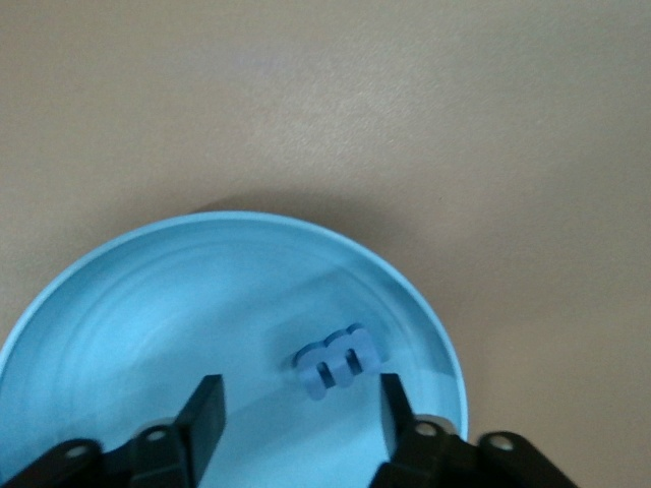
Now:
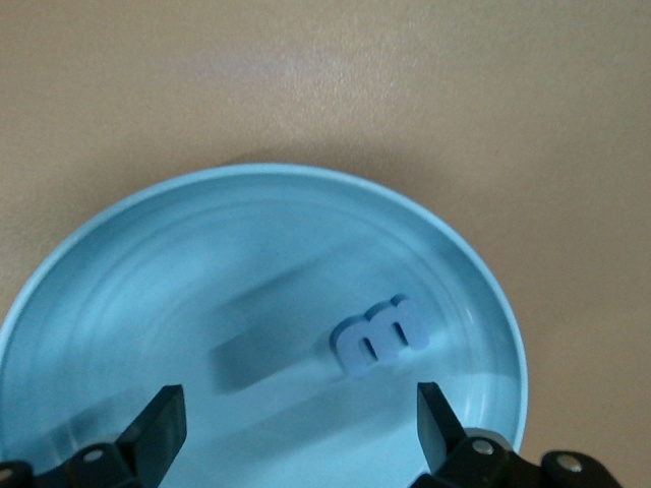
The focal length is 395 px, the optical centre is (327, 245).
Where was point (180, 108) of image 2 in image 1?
[166, 161]
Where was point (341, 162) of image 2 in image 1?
[303, 207]
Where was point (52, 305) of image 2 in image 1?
[48, 328]
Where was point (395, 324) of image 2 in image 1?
[349, 350]
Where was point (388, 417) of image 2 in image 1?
[346, 433]
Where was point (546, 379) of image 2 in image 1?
[491, 400]
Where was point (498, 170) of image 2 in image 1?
[440, 215]
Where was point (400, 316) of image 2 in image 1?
[354, 342]
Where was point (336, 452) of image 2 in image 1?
[299, 466]
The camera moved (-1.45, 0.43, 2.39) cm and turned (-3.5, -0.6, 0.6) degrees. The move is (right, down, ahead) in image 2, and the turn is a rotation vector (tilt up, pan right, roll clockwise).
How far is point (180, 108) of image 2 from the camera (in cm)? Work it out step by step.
In image 1: (166, 161)
Lens distortion: small
Corrected for the turn = (166, 161) rotated by (3.5, 0.6, -0.6) degrees = (167, 138)
Disparity in y = 138 - 108 = 30 px
Pixels from centre = 138 - 245 = -107 px
Depth = (focal length * move down - pixels from centre * move ahead) / disparity = (395 * 0.43 - (-107) * 2.39) / 30 = (169.85 - (-255.73)) / 30 = 425.58 / 30 = 14.2 cm
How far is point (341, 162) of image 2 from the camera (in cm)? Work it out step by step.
In image 1: (303, 207)
Lens distortion: small
Corrected for the turn = (303, 207) rotated by (3.5, 0.6, -0.6) degrees = (306, 183)
Disparity in x = 306 - 341 = -35 px
Pixels from centre = 306 - 327 = -21 px
Depth = (focal length * move right - pixels from centre * move ahead) / disparity = (395 * (-1.45) - (-21) * 2.39) / (-35) = (-572.75 - (-50.19)) / (-35) = -522.56 / (-35) = 14.9 cm
